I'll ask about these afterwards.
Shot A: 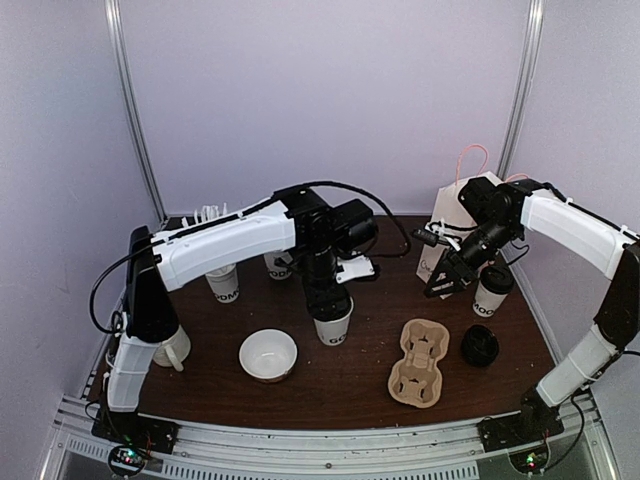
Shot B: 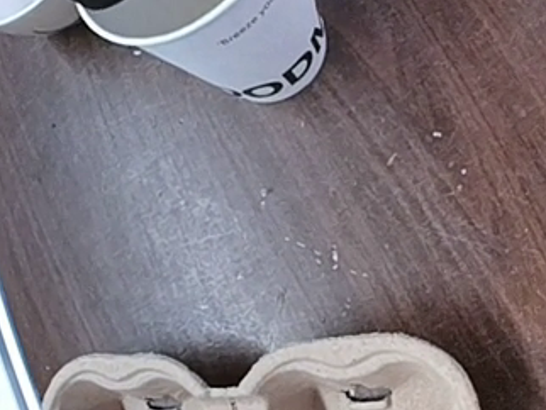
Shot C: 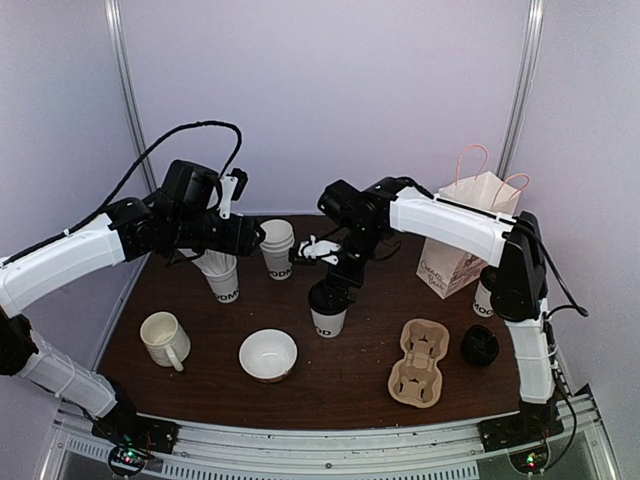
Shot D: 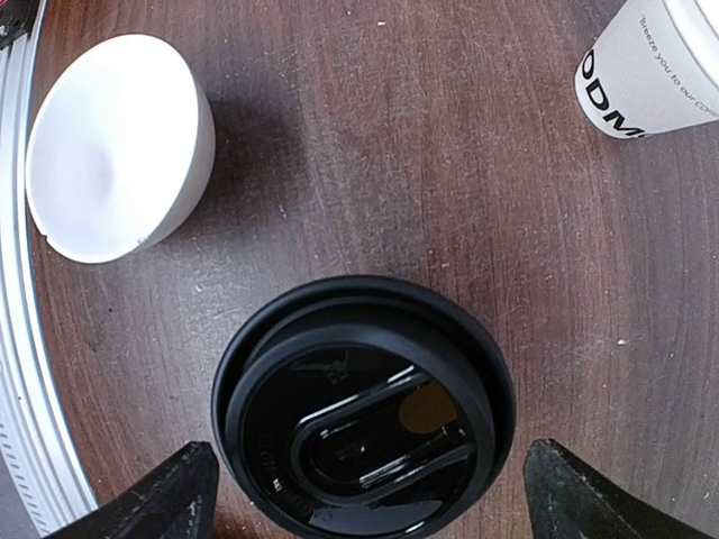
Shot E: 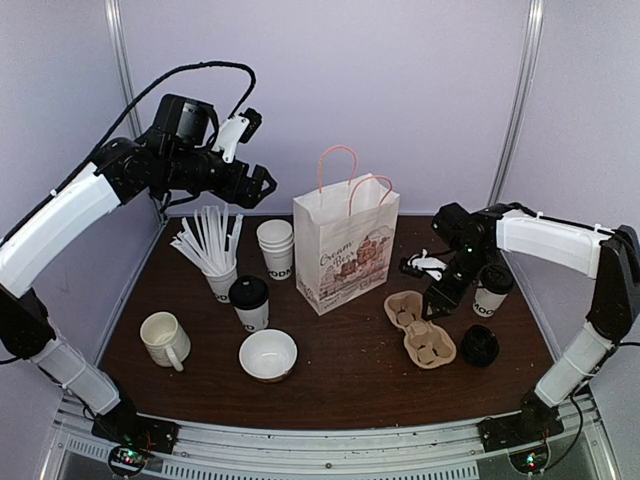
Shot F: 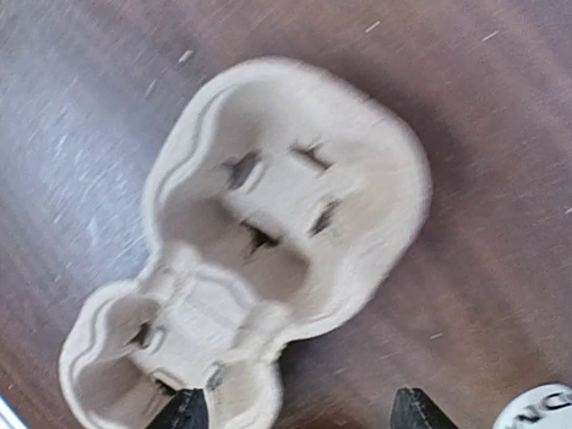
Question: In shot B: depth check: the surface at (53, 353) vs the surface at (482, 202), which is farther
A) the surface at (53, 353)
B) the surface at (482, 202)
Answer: A

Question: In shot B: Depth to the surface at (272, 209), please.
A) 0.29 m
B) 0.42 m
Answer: A

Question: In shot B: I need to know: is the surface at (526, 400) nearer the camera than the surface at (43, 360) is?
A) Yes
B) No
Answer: A

